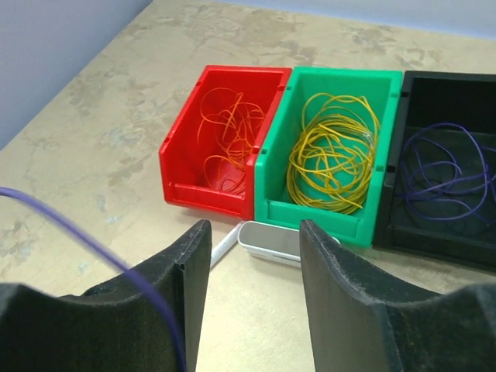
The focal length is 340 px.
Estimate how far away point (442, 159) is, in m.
0.364
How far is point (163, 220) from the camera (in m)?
0.432
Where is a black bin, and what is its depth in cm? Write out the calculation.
Pixel: (487, 104)
Edge pixels: (455, 262), (490, 75)
Span in the image = √((490 − 455)² + (262 − 75)²) = 190 px
Physical span ≈ 18.1 cm
Depth = focal length × physical span ÷ span in the image = 340 × 18.1 ÷ 190 = 32.4 cm
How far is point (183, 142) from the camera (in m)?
0.407
